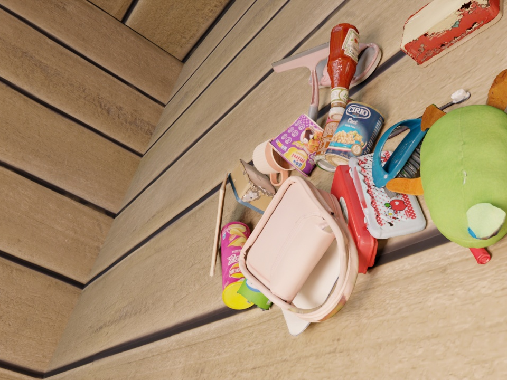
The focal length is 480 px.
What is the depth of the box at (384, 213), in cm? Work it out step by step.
Edges: (338, 165), (374, 264)
Real size ~ 16.6 cm
Size in the image = sqrt((374 - 338)**2 + (264 - 165)**2) = 105 px
Distance = focal length * real size / size in the image = 480 * 16.6 / 105 = 75.9 cm
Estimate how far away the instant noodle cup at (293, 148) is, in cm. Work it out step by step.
Edges: (272, 139), (310, 173)
Real size ~ 10.7 cm
Size in the image = sqrt((310 - 272)**2 + (173 - 139)**2) = 51 px
Distance = focal length * real size / size in the image = 480 * 10.7 / 51 = 100.7 cm
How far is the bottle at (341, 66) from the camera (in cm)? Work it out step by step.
Edges: (346, 23), (336, 121)
Real size ~ 19.5 cm
Size in the image = sqrt((346 - 336)**2 + (121 - 23)**2) = 99 px
Distance = focal length * real size / size in the image = 480 * 19.5 / 99 = 94.5 cm
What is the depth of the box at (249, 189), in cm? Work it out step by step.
Edges: (229, 174), (271, 200)
Real size ~ 11.9 cm
Size in the image = sqrt((271 - 229)**2 + (200 - 174)**2) = 49 px
Distance = focal length * real size / size in the image = 480 * 11.9 / 49 = 116.6 cm
